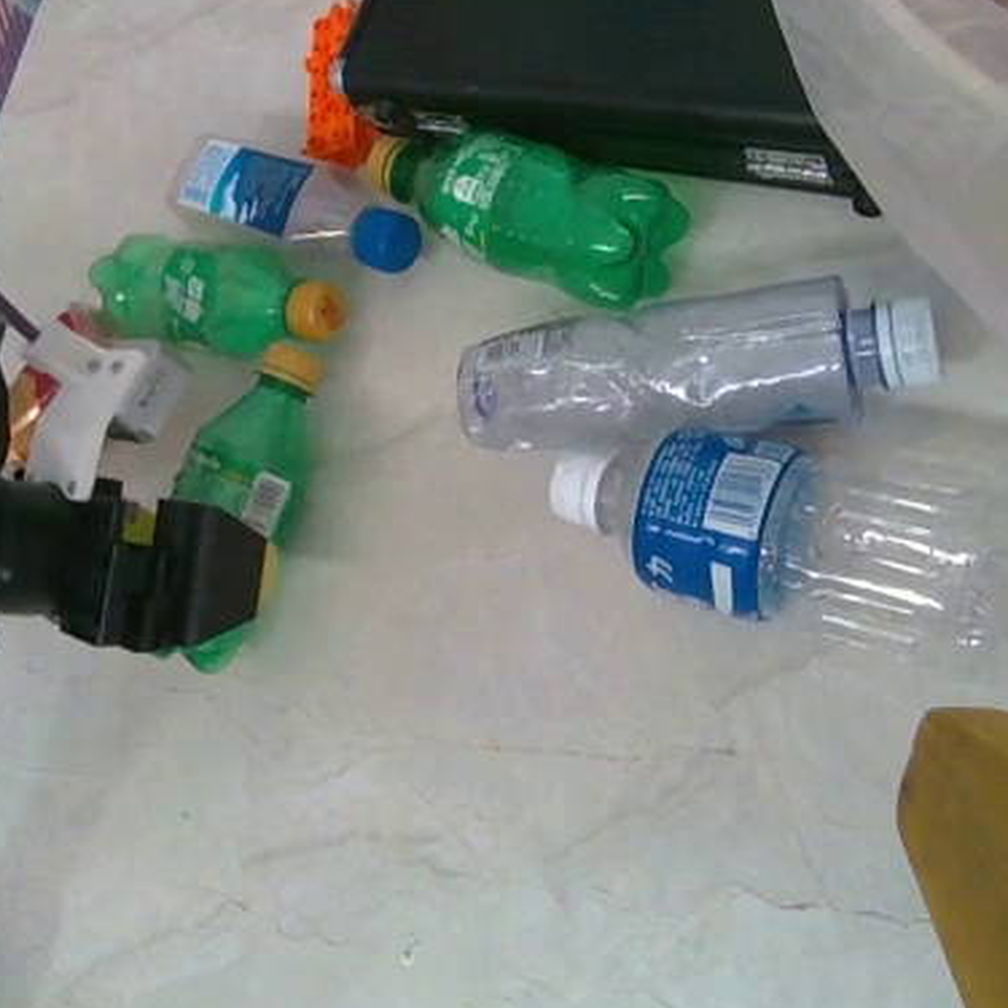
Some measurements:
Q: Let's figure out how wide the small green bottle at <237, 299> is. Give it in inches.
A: 2.1 in.
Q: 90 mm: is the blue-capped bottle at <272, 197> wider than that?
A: No.
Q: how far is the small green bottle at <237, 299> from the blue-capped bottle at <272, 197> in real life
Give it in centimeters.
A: 5.5 cm.
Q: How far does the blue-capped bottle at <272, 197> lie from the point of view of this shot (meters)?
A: 0.540 m.
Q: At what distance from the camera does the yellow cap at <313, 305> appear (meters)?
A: 0.517 m.
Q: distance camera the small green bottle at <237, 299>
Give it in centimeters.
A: 53.6 cm.
